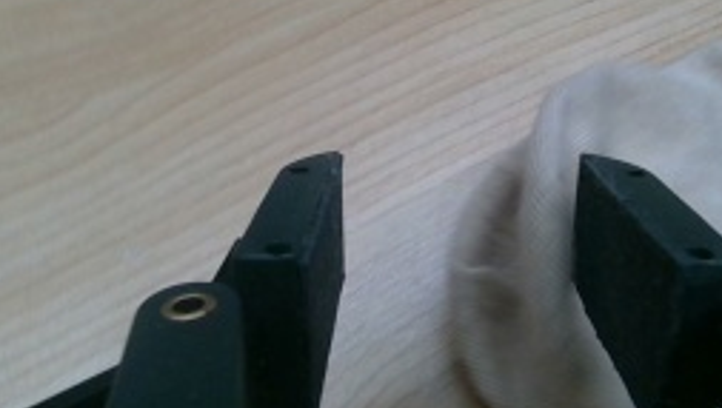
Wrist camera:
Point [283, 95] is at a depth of 182 millimeters.
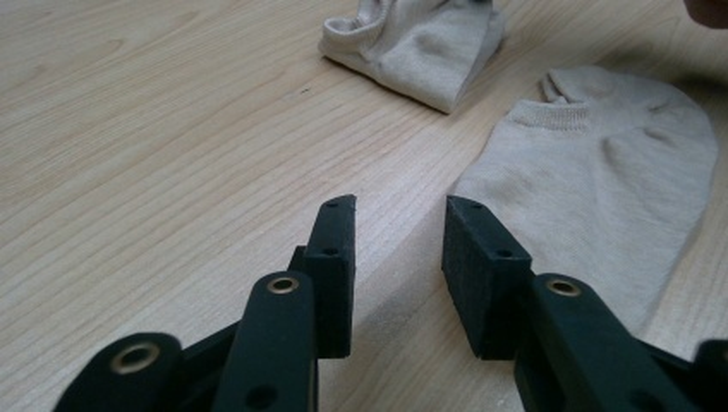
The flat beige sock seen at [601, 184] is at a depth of 151 millimeters.
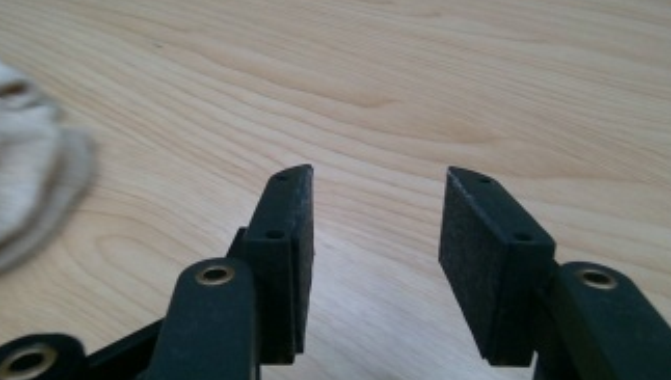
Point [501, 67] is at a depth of 235 millimeters.
